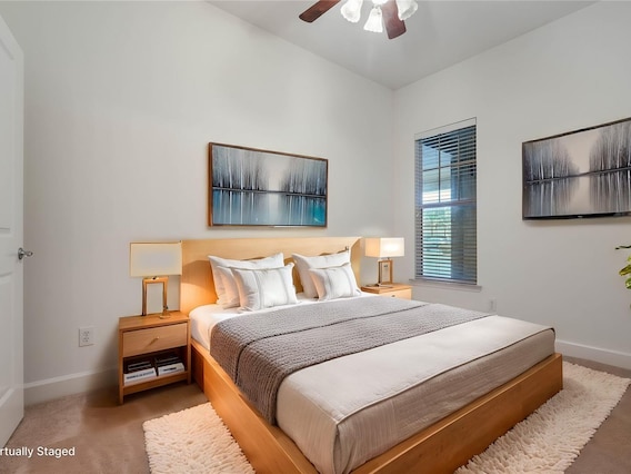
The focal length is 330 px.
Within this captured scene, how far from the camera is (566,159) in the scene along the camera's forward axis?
2.87 meters

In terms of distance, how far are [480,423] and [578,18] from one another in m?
3.43

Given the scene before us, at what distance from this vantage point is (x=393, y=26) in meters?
2.39

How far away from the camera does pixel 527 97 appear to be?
3154 mm

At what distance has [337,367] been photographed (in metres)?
1.44

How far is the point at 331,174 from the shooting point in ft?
12.5

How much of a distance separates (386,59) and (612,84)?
2097mm

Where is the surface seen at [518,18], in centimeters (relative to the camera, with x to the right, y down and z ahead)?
(185, -199, 294)

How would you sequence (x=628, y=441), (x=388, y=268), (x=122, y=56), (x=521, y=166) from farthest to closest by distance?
(x=388, y=268), (x=521, y=166), (x=122, y=56), (x=628, y=441)

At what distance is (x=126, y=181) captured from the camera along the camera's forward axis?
2.56 metres

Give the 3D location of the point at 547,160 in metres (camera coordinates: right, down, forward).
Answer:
(2.16, -0.71, 2.99)

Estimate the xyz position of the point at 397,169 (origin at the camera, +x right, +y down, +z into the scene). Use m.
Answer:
(1.10, -0.90, 4.39)

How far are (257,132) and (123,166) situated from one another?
1205mm

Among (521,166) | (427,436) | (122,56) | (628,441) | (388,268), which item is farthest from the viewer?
(388,268)

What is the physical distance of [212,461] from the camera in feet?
5.23

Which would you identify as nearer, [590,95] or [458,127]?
[590,95]

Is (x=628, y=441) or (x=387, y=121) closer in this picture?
(x=628, y=441)

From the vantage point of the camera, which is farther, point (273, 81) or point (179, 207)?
point (273, 81)

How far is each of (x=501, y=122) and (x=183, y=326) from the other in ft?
11.6

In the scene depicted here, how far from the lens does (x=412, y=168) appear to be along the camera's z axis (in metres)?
4.21

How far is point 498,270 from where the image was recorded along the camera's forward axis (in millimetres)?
3398

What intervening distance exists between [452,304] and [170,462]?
10.4 ft

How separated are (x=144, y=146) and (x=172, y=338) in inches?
58.3
